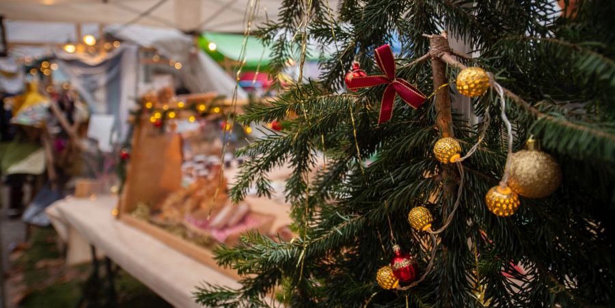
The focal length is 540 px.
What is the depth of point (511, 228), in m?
0.547
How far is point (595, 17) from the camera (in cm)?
44.7
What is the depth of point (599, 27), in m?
0.444
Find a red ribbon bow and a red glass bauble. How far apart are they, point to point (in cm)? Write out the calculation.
Red ribbon bow: at (392, 85), depth ~ 57.3 cm
Red glass bauble: at (403, 265), depth ~ 59.3 cm
Offset across the image ~ 19.6 cm
Depth offset = 59.3 - 57.3 = 2.0 cm
Distance = sqrt(offset across the image**2 + depth offset**2) = sqrt(19.6**2 + 2.0**2) = 19.7 cm
